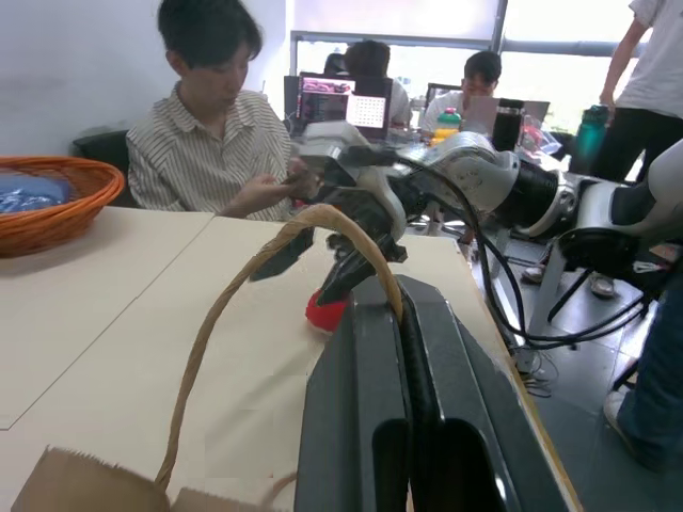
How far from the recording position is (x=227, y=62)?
2.831ft

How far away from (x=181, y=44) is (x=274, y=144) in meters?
0.284

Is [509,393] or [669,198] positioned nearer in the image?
[509,393]

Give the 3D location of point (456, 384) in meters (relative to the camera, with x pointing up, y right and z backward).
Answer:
(-0.019, 0.017, -0.062)

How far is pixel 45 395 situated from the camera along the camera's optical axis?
35.4cm

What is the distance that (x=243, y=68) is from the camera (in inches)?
34.93

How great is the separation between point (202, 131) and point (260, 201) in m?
0.207

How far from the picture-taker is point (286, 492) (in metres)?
0.281

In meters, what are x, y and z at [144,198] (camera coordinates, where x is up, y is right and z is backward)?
(0.132, -0.445, -0.943)

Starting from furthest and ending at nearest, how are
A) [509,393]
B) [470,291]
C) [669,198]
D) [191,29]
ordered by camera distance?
[191,29], [470,291], [669,198], [509,393]

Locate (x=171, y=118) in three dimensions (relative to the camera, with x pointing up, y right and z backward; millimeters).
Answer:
(308, -378, -924)

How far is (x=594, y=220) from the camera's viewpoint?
355 mm

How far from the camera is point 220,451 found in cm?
30.7

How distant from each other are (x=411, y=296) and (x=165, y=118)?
0.990 meters

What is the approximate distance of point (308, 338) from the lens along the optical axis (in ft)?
1.412

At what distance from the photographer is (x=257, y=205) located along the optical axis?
3.029 feet

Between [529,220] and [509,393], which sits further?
[529,220]

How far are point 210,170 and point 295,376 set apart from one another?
69.0 centimetres

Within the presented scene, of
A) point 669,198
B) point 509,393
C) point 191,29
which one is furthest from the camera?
point 191,29

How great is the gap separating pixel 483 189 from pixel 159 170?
30.64 inches

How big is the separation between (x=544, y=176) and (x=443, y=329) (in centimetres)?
35.9

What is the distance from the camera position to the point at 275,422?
33.6 centimetres

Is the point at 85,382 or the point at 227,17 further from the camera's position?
the point at 227,17
